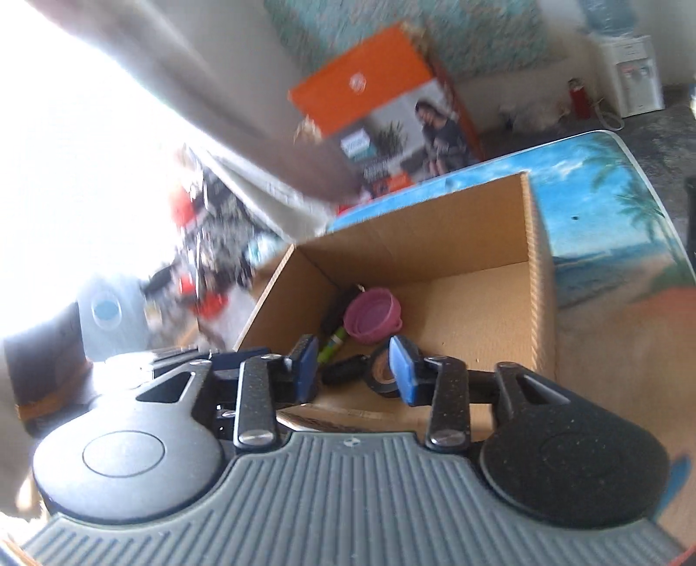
The 3D distance between pixel (x=455, y=218) and pixel (x=140, y=217) comes to 247.9 centimetres.
The distance between the camera and pixel (x=140, y=217) comes out to 208.5 centimetres.
Along the camera's viewing axis, pixel (x=148, y=127) is 188.4 centimetres out.
By my estimate, pixel (x=582, y=456) is 4.2 centimetres from the camera.
The estimated depth of pixel (x=374, y=272) from the camera is 43.2 centimetres.
